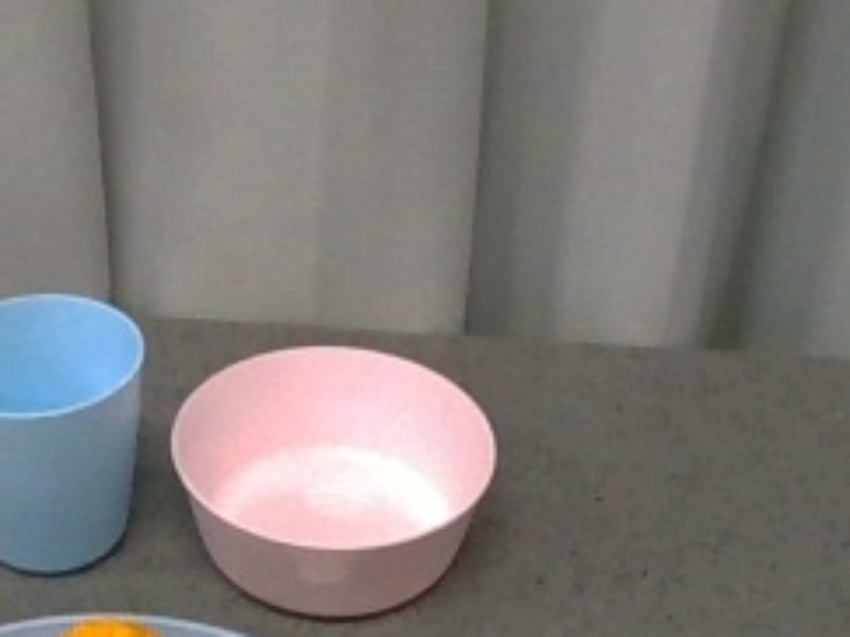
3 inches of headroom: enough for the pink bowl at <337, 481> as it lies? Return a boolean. True
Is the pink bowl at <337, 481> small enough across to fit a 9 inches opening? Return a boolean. True
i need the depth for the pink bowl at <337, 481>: That's 21.9 inches.
